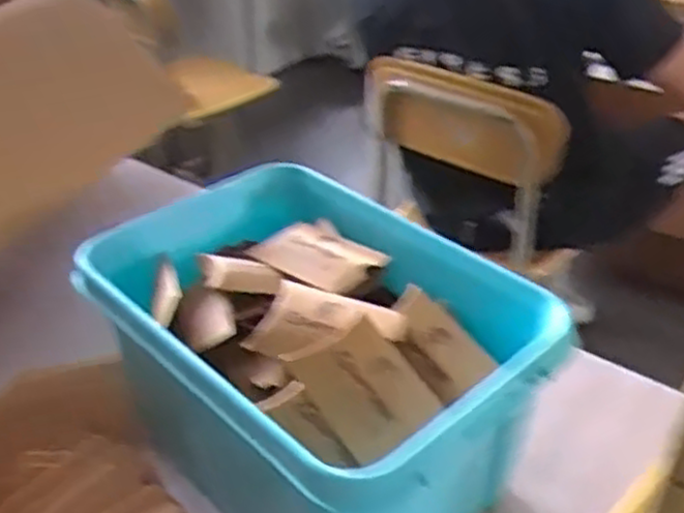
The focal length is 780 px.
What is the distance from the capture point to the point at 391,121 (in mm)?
1383

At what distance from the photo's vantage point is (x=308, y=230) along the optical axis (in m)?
0.56

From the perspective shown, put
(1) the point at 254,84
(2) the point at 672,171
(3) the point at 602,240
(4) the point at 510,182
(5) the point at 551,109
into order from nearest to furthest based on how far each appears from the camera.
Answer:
(5) the point at 551,109 → (4) the point at 510,182 → (2) the point at 672,171 → (3) the point at 602,240 → (1) the point at 254,84

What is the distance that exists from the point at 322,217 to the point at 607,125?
0.97 meters

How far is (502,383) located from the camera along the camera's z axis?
406 millimetres

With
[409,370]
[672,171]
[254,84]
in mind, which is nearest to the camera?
[409,370]

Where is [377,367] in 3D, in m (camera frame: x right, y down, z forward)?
(0.020, 0.063, 0.443)

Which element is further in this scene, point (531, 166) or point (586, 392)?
point (531, 166)

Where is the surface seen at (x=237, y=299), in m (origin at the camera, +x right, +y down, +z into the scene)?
(-0.069, 0.028, 0.508)

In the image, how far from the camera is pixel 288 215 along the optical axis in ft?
1.92

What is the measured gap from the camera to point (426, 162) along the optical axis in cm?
139.5

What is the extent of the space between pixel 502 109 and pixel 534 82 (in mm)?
68

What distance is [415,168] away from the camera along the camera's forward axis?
141.6cm

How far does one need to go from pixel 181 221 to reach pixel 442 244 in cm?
19.1

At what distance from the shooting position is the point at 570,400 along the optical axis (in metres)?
0.60

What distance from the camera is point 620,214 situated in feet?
5.29

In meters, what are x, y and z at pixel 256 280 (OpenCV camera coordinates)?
(-0.057, 0.016, 0.513)

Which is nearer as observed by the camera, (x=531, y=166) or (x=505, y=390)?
(x=505, y=390)

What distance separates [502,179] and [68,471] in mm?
954

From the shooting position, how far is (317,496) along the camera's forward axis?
0.36 m

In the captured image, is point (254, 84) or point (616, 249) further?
point (254, 84)

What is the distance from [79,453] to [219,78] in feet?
5.72

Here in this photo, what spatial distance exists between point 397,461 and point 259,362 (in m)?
0.14
